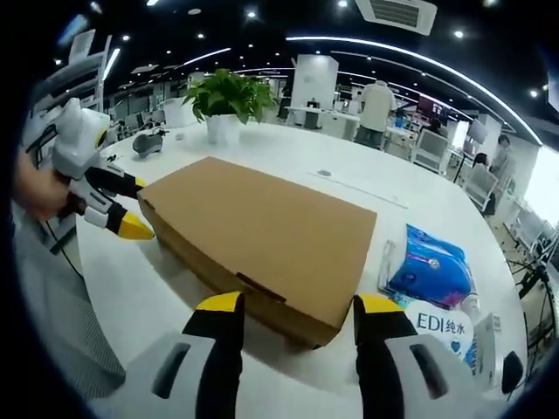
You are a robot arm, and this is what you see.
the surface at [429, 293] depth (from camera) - 18.4cm
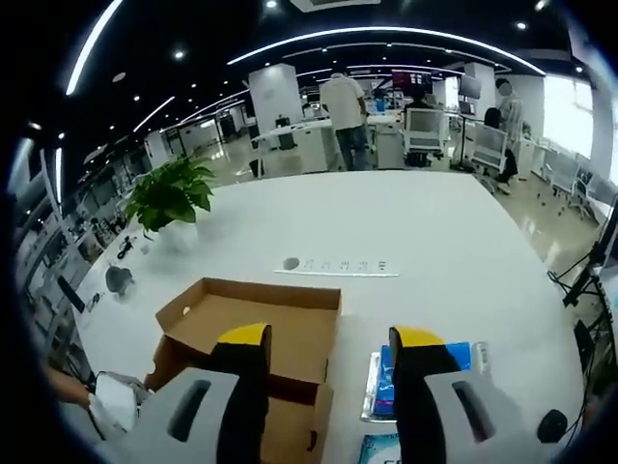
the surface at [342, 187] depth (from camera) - 79.2cm
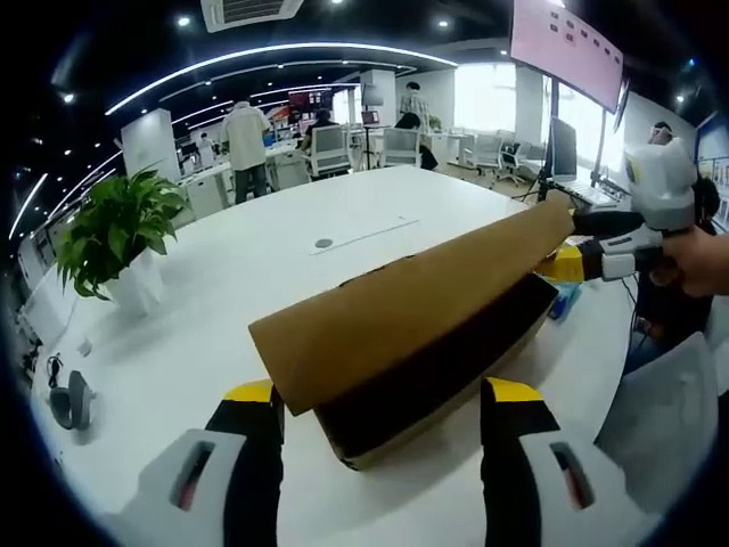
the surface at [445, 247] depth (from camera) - 12.4cm
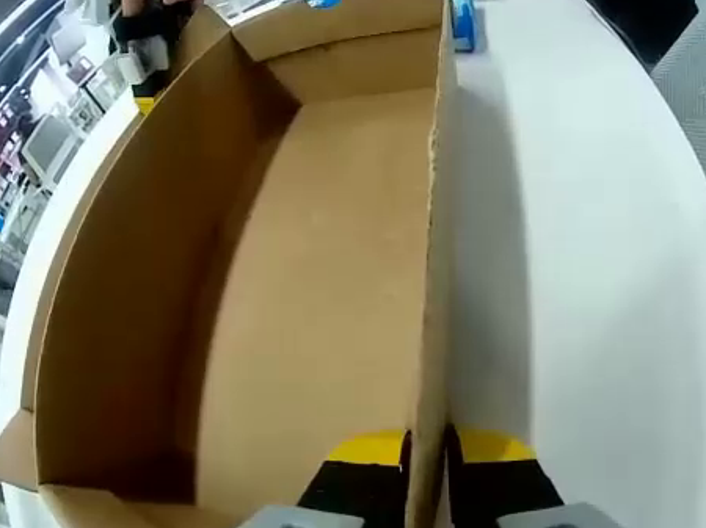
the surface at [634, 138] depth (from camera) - 14.2cm
